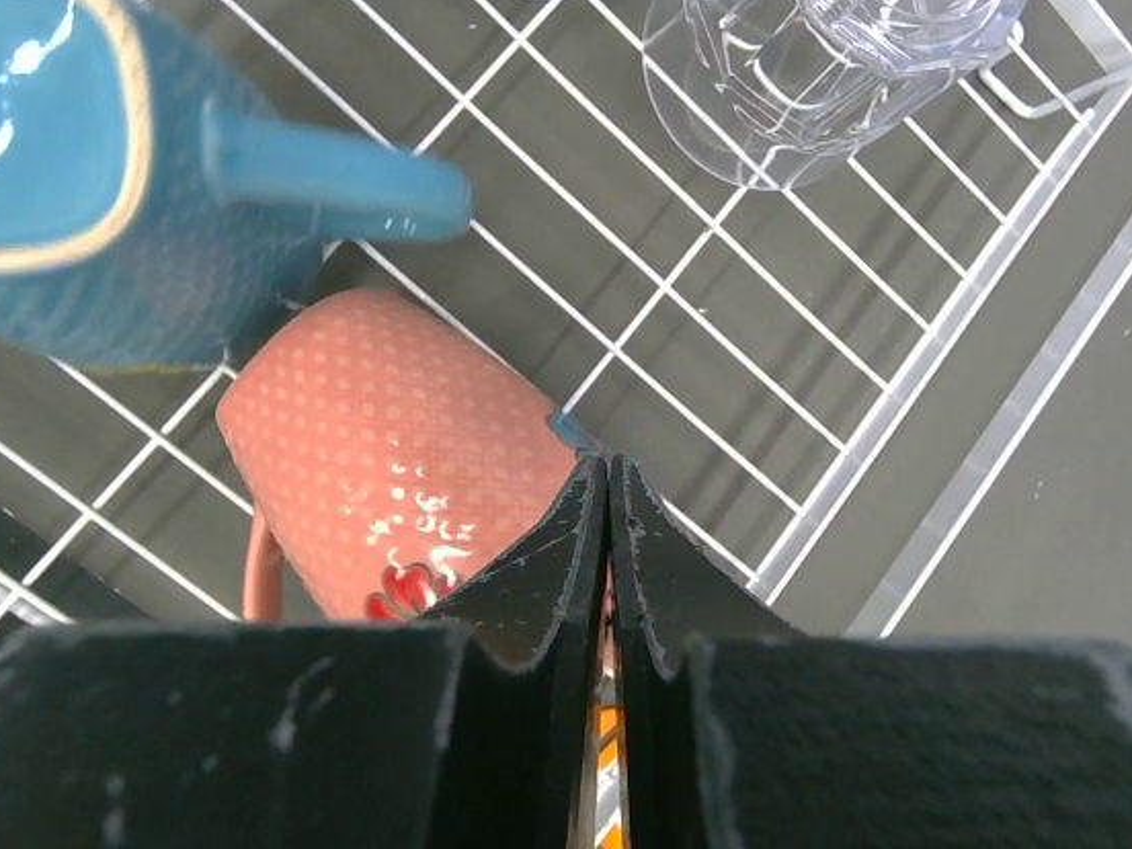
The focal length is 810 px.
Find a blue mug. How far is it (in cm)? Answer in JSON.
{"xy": [158, 218], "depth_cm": 13.6}
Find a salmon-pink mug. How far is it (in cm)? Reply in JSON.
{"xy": [394, 454], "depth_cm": 16.9}
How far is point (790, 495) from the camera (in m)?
0.307
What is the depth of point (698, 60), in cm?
23.7
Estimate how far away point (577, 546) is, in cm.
9.8
